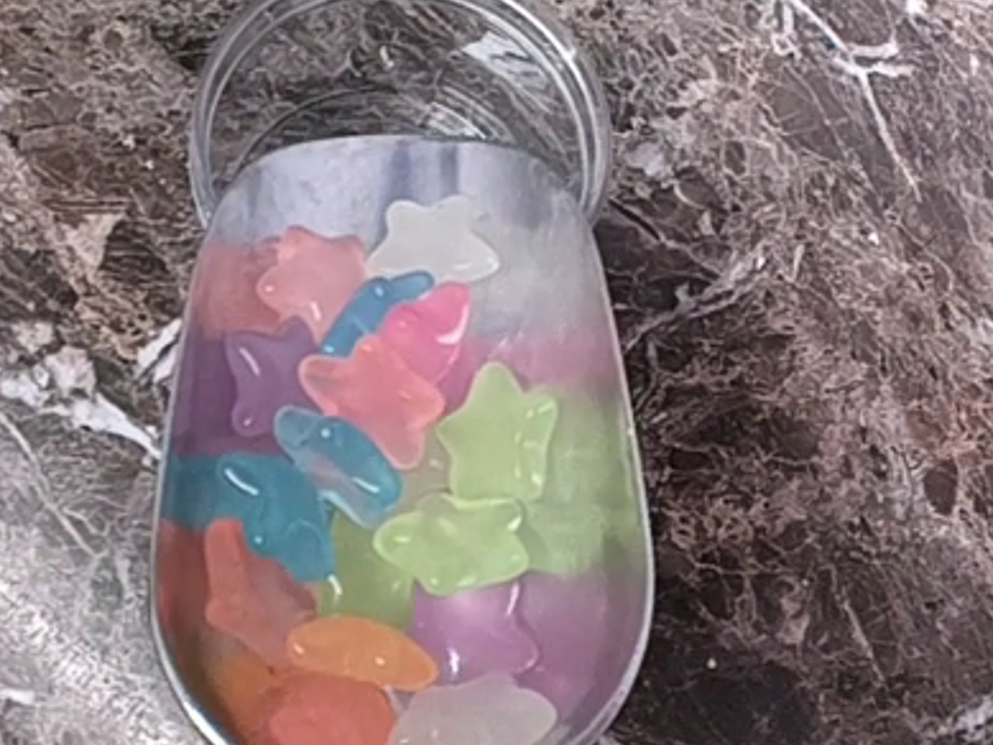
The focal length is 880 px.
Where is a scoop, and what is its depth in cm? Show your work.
Pixel: (407, 567)
Endpoints: (154, 577), (652, 577)
Size in pixels = 652 - 154 = 498 px
Physical size: about 5.8 cm
Depth = focal length * physical size / size in pixels = 880 * 5.8 / 498 = 10.2 cm
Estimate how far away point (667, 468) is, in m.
0.222
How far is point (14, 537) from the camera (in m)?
0.203
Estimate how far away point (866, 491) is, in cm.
22.9
